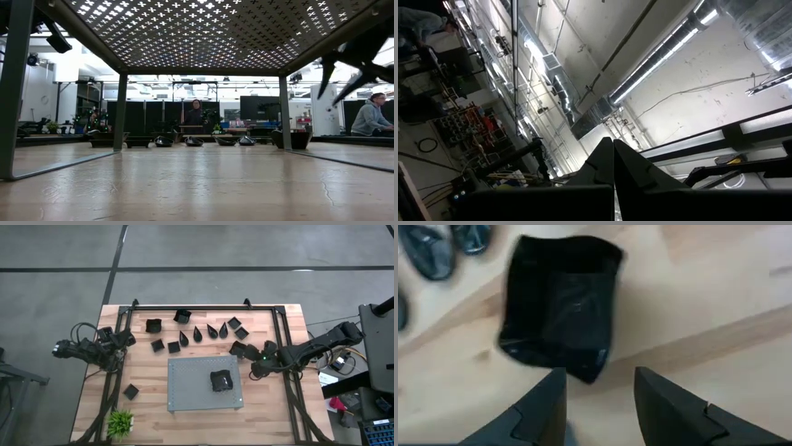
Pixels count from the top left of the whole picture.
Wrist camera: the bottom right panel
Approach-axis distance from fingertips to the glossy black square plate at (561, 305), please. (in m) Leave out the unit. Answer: 0.125
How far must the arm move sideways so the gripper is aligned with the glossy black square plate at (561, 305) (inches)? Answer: left 1.0
